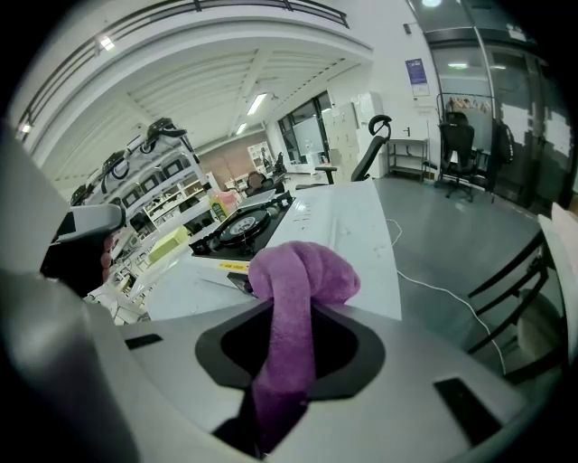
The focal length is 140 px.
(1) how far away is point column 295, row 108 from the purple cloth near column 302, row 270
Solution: 5.929 m
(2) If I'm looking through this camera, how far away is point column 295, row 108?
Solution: 3.939 m
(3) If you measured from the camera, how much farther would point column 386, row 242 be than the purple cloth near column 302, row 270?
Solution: 0.137 m
